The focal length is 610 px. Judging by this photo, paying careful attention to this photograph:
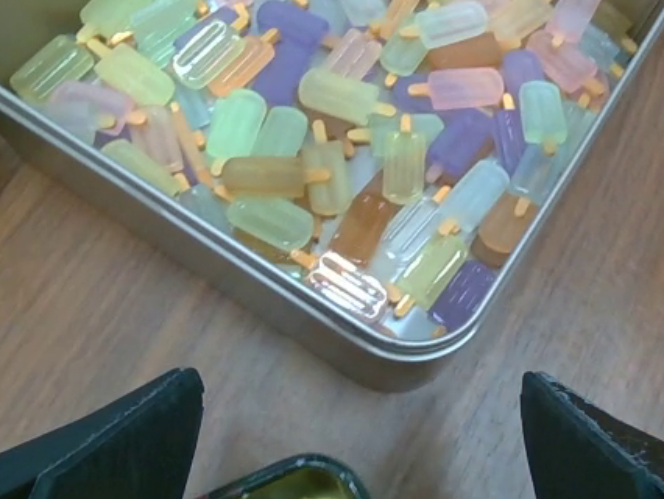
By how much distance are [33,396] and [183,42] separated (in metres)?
0.13

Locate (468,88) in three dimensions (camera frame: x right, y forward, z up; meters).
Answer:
(0.052, 0.229, 0.061)

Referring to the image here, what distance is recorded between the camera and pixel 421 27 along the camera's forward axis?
238mm

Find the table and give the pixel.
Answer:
(42,314)

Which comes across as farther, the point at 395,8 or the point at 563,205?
the point at 395,8

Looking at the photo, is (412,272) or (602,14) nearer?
(412,272)

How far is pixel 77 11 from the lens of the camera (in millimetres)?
236

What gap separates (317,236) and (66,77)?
106 mm

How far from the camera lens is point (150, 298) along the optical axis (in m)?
0.21

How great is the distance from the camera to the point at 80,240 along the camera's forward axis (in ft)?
0.71

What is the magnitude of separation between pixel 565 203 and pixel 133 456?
0.17 m

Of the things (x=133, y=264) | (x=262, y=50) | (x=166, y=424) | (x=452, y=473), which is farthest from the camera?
(x=262, y=50)

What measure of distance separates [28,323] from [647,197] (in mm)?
223

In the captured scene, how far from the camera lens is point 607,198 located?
221mm

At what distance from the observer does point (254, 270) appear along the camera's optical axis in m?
0.16

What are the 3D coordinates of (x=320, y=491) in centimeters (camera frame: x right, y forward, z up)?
(-0.4, 18.1, -7.3)

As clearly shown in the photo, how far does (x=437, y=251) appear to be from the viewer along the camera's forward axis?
20.6 cm

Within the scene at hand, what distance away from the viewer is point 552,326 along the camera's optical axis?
20.3 cm
